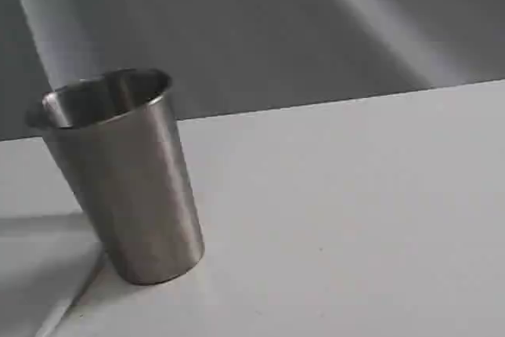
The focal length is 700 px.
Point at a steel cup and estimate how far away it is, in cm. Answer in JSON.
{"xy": [120, 172], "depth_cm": 41.2}
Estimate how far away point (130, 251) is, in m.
0.450
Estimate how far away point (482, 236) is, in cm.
46.1
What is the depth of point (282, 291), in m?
0.439
